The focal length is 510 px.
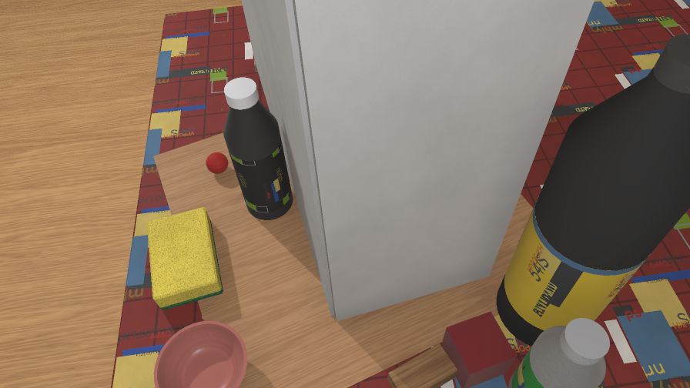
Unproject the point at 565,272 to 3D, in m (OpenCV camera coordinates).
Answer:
(0.166, 0.059, 0.384)

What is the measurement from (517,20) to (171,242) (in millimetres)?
414

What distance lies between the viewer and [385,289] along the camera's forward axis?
0.489m

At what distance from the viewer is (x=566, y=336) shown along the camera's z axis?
36.0 centimetres

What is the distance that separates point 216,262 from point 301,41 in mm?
352

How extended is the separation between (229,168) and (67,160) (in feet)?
4.107

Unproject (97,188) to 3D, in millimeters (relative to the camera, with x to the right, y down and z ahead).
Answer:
(-761, -18, 1569)

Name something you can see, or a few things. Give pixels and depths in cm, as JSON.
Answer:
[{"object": "cube", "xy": [478, 349], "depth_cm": 44.6}, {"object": "block", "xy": [424, 370], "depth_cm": 46.1}, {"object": "sponge", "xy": [183, 259], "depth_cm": 53.3}, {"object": "bottle", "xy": [604, 202], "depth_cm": 31.6}]

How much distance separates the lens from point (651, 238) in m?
0.333

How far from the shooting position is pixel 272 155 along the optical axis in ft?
1.701

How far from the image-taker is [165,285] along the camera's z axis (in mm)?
516

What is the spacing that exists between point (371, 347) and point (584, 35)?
59.2cm

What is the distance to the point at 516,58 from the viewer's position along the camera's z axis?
30.1 centimetres

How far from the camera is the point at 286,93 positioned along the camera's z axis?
0.359m

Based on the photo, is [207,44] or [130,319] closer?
[130,319]

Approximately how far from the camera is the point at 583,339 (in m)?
0.359

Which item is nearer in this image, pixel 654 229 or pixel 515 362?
pixel 654 229

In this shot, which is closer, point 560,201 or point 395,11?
point 395,11
